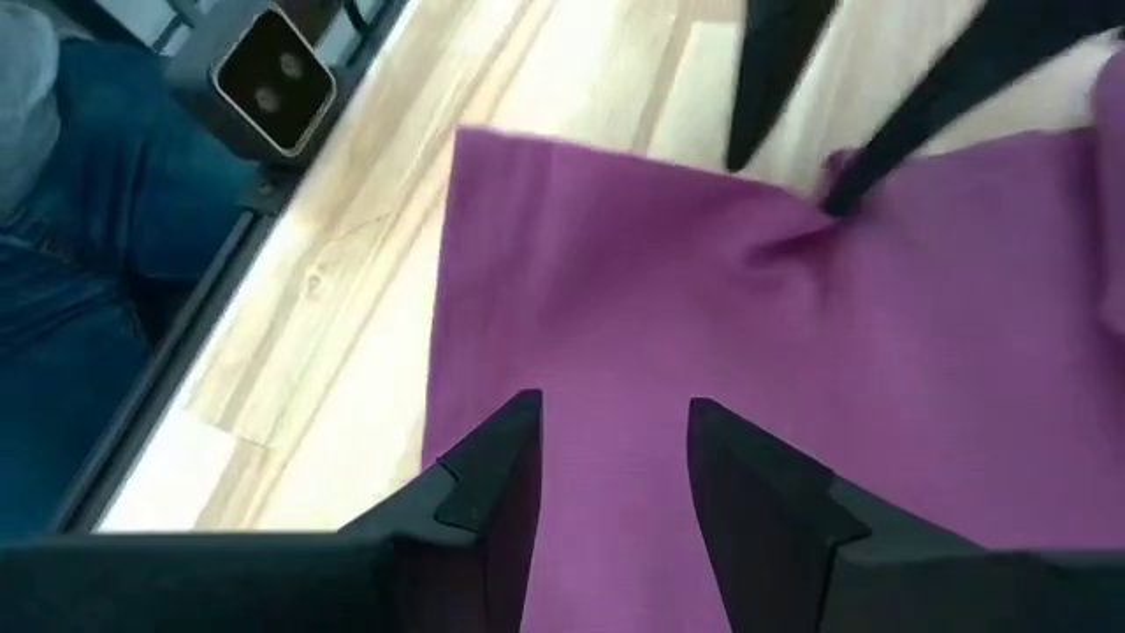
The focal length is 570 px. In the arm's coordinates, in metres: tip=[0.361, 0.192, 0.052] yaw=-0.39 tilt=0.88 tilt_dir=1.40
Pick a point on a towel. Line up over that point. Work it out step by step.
Towel: pixel (614, 438)
Going straight down, the gripper lands at: (653, 474)
Offset right in the image: about -0.010 m
Offset up in the image: about 0.011 m
Image right, in the arm's axes = (cos(yaw), sin(yaw)) = (cos(-0.39), sin(-0.39)) = (0.925, -0.380)
Image up, in the arm's axes = (-sin(yaw), cos(yaw)) = (0.380, 0.925)
Move = offset right * image right + offset up * image up = -0.010 * (0.925, -0.380) + 0.011 * (0.380, 0.925) = (-0.005, 0.014) m
Goal = tip + move = (0.361, 0.192) + (-0.005, 0.014) = (0.356, 0.206) m
Distance to move = sqrt((-0.005)^2 + 0.014^2) = 0.015 m
Lined up before the move (within 0.02 m)? 0.015 < 0.02, so yes
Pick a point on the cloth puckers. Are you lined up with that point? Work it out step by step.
Cloth puckers: pixel (805, 252)
Going straight down, the gripper lands at: (653, 474)
Offset right in the image: about 0.050 m
Offset up in the image: about 0.060 m
Image right, in the arm's axes = (cos(yaw), sin(yaw)) = (cos(-0.39), sin(-0.39)) = (0.925, -0.380)
Image up, in the arm's axes = (-sin(yaw), cos(yaw)) = (0.380, 0.925)
Move = offset right * image right + offset up * image up = 0.050 * (0.925, -0.380) + 0.060 * (0.380, 0.925) = (0.069, 0.036) m
Goal = tip + move = (0.361, 0.192) + (0.069, 0.036) = (0.430, 0.228) m
Distance to move = sqrt(0.069^2 + 0.036^2) = 0.078 m
Lined up (within 0.02 m)? 0.078 >= 0.02, so no
